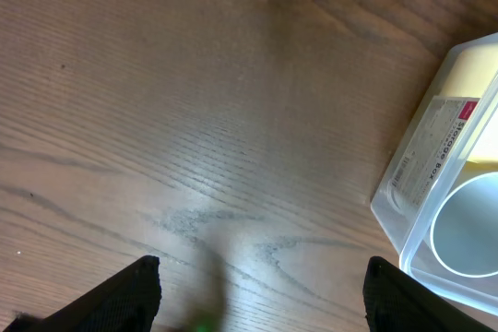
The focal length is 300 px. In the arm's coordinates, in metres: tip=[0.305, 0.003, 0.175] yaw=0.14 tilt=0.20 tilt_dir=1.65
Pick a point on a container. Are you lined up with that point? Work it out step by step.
Container: pixel (493, 296)
Where the gripper would land: (254, 151)
Error right in the image: about 0.174 m
Error up in the image: about -0.088 m
Image right, in the arm's axes = (cos(yaw), sin(yaw)) = (cos(0.14), sin(0.14)) = (0.990, 0.140)
Image up, in the arm's axes = (-sin(yaw), cos(yaw)) = (-0.140, 0.990)
Move = error right * image right + error up * image up = 0.174 * (0.990, 0.140) + (-0.088) * (-0.140, 0.990) = (0.185, -0.063) m
Target = tip + move = (0.305, 0.003) + (0.185, -0.063) = (0.490, -0.060) m
Length of the move = sqrt(0.185^2 + (-0.063)^2) = 0.195 m
Lined up (within 0.02 m)? 0.195 >= 0.02, so no
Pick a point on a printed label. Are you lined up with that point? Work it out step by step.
Printed label: pixel (449, 111)
Where the gripper would land: (254, 151)
Error right in the image: about 0.137 m
Error up in the image: about 0.042 m
Image right, in the arm's axes = (cos(yaw), sin(yaw)) = (cos(0.14), sin(0.14)) = (0.990, 0.140)
Image up, in the arm's axes = (-sin(yaw), cos(yaw)) = (-0.140, 0.990)
Move = error right * image right + error up * image up = 0.137 * (0.990, 0.140) + 0.042 * (-0.140, 0.990) = (0.130, 0.061) m
Target = tip + move = (0.305, 0.003) + (0.130, 0.061) = (0.435, 0.064) m
Length of the move = sqrt(0.130^2 + 0.061^2) = 0.144 m
Lined up (within 0.02 m)? 0.144 >= 0.02, so no
